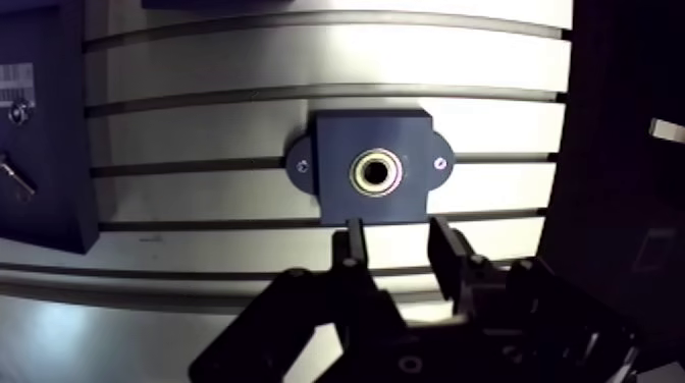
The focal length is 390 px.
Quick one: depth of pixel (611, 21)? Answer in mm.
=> 1066 mm
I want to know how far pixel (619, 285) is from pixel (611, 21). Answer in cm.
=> 132.9 cm
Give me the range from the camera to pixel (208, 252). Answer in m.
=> 0.308 m
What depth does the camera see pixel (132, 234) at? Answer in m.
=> 0.300 m
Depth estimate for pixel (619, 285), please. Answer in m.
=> 1.596 m
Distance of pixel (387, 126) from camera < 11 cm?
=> nope
